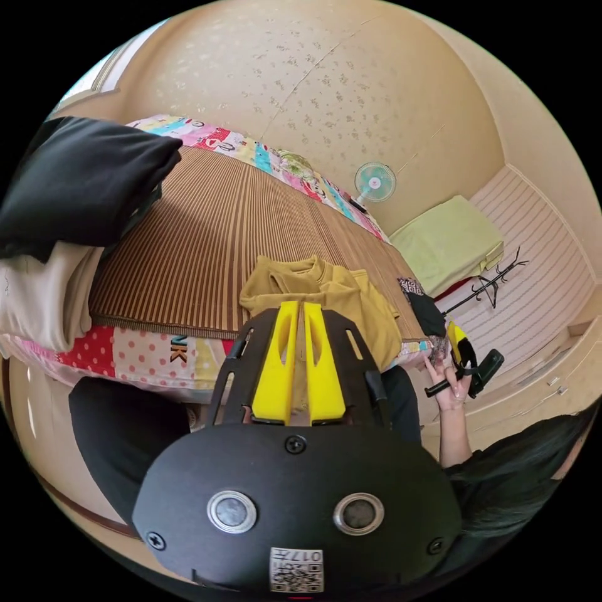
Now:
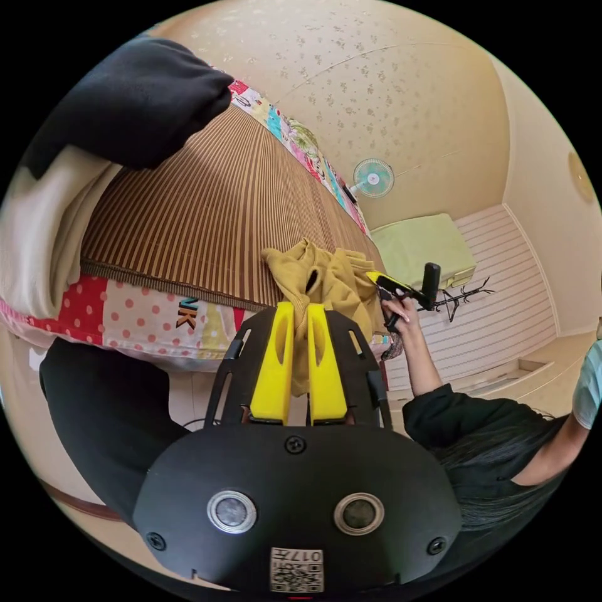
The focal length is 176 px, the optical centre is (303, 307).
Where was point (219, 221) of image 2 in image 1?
[206, 263]
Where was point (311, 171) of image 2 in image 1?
[310, 193]
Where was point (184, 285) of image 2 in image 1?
[174, 325]
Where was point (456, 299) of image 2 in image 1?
[494, 281]
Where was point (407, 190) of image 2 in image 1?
[413, 184]
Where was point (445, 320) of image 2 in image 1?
[488, 307]
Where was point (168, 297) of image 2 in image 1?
[161, 337]
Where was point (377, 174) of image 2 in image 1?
[377, 177]
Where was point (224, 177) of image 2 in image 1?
[210, 222]
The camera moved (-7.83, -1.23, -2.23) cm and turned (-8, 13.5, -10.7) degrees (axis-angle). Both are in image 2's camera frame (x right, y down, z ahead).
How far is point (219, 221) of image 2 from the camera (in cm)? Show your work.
In image 1: (206, 263)
Lens distortion: too large to triangulate
Estimated depth ≈ 24.4 cm
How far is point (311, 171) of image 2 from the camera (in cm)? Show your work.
In image 1: (310, 193)
Lens distortion: too large to triangulate
Estimated depth ≈ 84.0 cm
